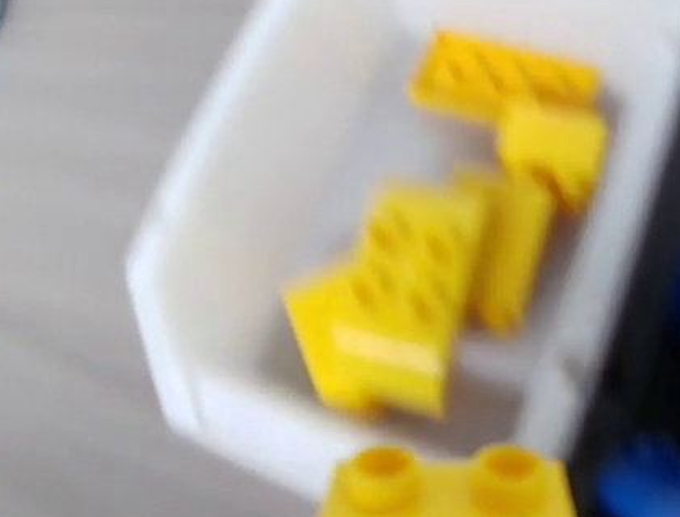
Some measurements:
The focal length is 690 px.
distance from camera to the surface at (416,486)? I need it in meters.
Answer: 0.076
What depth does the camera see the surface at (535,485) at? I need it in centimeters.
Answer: 7.3
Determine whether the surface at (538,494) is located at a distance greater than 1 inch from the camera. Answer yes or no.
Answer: Yes
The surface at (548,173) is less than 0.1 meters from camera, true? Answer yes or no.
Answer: No
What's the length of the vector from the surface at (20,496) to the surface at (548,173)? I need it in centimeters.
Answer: 25.5
